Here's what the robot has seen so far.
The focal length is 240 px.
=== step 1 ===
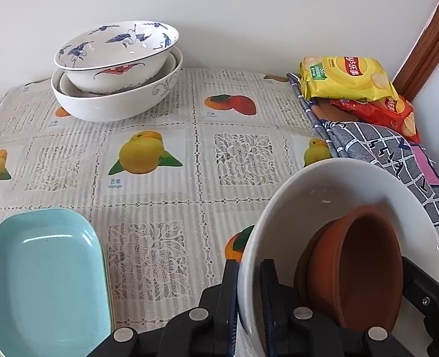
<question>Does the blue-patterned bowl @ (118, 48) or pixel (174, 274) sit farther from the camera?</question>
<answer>the blue-patterned bowl @ (118, 48)</answer>
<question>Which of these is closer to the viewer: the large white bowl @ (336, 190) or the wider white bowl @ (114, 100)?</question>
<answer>the large white bowl</answer>
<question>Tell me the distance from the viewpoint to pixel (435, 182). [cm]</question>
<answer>32.4cm</answer>
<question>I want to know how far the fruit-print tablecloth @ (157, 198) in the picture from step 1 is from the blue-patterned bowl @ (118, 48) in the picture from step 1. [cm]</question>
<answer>28.3cm</answer>
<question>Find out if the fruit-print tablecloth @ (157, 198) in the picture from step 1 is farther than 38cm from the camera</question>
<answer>no</answer>
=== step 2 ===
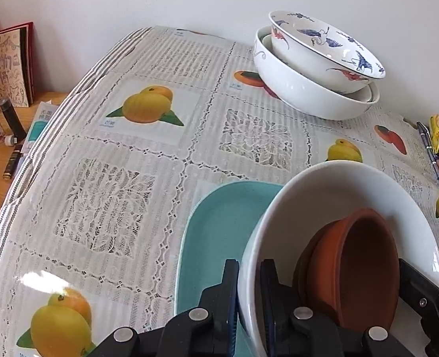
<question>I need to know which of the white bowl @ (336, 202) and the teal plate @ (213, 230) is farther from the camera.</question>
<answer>the teal plate</answer>
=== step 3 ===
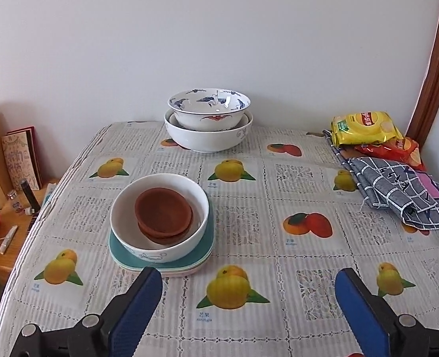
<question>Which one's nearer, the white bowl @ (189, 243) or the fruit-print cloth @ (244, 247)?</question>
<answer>the white bowl</answer>
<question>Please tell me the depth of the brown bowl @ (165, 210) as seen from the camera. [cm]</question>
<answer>30.6cm</answer>
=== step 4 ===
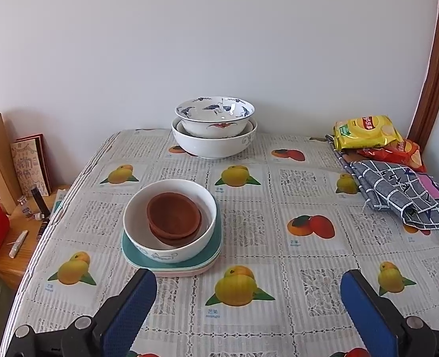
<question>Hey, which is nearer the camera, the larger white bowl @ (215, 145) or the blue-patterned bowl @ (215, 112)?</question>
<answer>the larger white bowl</answer>
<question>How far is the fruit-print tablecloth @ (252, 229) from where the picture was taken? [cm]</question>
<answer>38.1cm</answer>
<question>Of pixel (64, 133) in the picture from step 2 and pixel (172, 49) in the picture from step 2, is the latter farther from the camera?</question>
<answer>yes</answer>
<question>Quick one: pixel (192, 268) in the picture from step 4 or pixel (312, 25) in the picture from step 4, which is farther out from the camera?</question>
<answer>pixel (312, 25) in the picture from step 4</answer>
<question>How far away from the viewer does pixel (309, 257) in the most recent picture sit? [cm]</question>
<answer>33.5cm</answer>
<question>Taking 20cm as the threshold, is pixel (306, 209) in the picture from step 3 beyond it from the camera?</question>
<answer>yes</answer>
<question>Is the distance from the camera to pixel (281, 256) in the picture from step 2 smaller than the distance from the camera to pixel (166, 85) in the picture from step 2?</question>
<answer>yes</answer>
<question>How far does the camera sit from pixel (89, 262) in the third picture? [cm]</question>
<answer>30.0cm</answer>
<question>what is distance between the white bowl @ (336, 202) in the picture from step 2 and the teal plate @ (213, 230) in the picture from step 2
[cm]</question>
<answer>8.2cm</answer>
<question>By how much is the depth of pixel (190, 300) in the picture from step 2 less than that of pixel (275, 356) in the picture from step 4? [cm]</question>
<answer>8.2cm</answer>
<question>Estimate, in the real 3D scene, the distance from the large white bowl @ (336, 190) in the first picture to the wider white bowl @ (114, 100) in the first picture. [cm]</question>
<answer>25.3cm</answer>
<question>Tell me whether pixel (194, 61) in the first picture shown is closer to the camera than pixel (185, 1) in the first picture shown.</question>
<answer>no</answer>
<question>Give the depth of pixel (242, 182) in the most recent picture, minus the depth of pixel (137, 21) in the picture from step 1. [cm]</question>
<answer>14.1cm</answer>
